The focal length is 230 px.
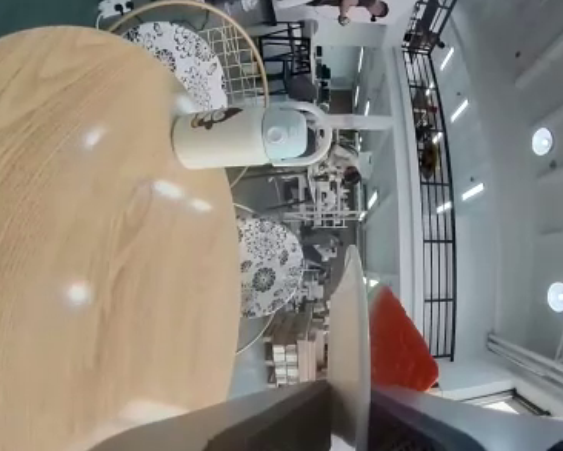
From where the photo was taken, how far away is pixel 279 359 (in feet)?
8.806

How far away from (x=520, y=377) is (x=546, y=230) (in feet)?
9.437

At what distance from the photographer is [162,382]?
25.9 cm

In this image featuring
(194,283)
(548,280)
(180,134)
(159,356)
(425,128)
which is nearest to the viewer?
(159,356)

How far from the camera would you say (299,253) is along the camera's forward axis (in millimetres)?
886

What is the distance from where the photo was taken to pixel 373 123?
4533 mm

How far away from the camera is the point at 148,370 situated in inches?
9.53

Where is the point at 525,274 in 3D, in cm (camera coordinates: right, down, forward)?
(469.1, 77.2, 290.7)

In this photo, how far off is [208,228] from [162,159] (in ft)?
0.505

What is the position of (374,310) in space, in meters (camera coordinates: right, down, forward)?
(0.049, 0.045, 0.112)

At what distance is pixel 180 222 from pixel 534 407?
5353 mm

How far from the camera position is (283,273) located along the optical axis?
35.28 inches

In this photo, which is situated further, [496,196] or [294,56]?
[496,196]

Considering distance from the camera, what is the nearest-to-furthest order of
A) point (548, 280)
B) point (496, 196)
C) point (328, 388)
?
1. point (328, 388)
2. point (548, 280)
3. point (496, 196)

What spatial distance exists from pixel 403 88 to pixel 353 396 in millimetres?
5934

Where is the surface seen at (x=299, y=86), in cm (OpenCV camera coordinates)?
(16.3, -181.1, 291.8)

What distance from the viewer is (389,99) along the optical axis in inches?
176.94

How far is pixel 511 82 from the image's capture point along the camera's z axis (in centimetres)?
310.5

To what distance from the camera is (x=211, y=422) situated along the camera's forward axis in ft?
0.209

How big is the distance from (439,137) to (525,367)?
5.150 metres

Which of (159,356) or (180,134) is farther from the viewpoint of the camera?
(180,134)

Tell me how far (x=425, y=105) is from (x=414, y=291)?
14.267ft
